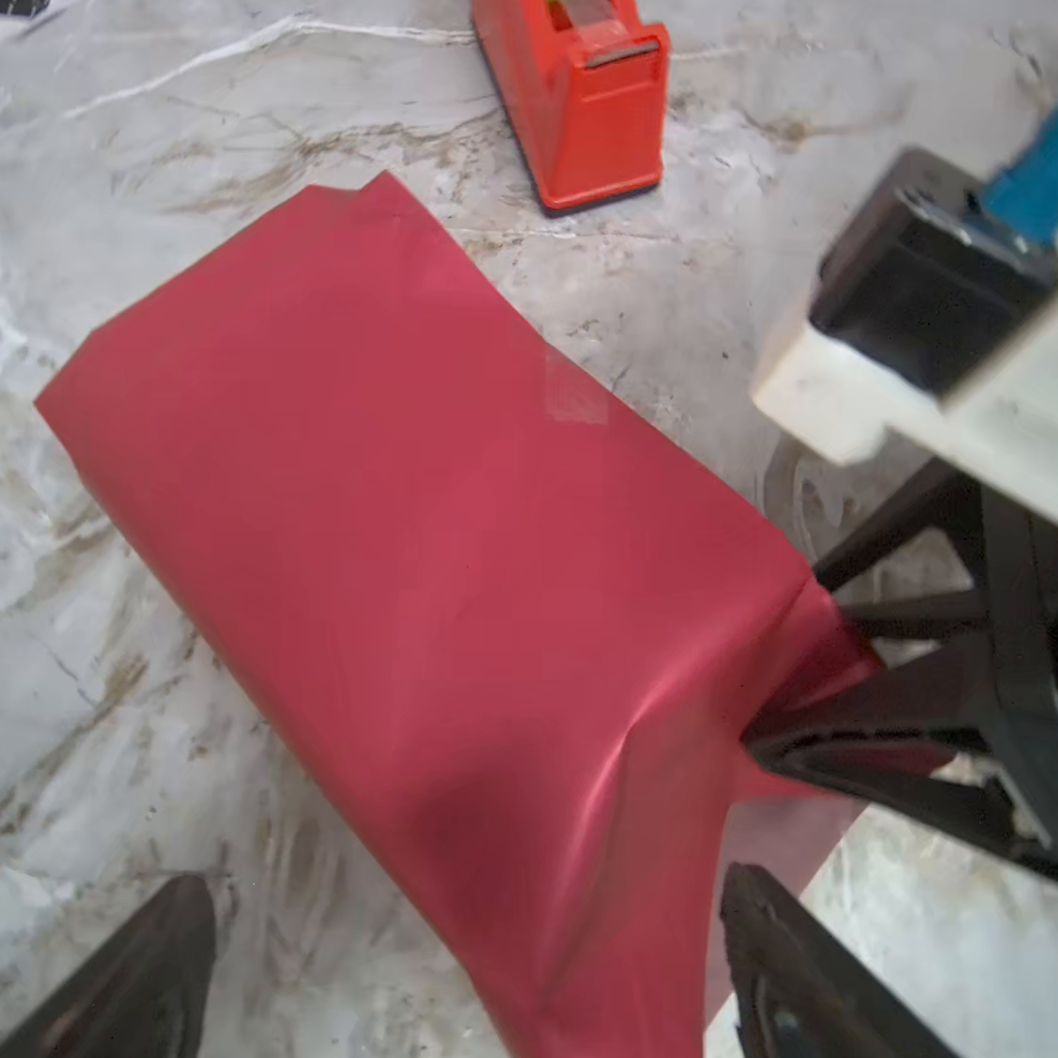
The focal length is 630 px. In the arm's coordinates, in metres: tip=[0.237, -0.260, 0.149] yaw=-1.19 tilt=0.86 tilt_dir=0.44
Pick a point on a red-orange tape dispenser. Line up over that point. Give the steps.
Red-orange tape dispenser: at (576, 86)
Where the gripper would land: (480, 889)
Gap right in the image: about 0.044 m
Gap up in the image: about 0.283 m
Image right, in the arm's axes = (cos(yaw), sin(yaw)) = (cos(-1.19), sin(-1.19)) = (0.372, -0.928)
Image up, in the arm's axes = (-sin(yaw), cos(yaw)) = (0.928, 0.372)
Move = gap right * image right + gap up * image up = 0.044 * (0.372, -0.928) + 0.283 * (0.928, 0.372) = (0.279, 0.064) m
New position = tip + move = (0.237, -0.260) + (0.279, 0.064) = (0.516, -0.196) m
Distance to move = sqrt(0.279^2 + 0.064^2) = 0.286 m
Lined up before moving (within 0.02 m)? 0.286 >= 0.02, so no
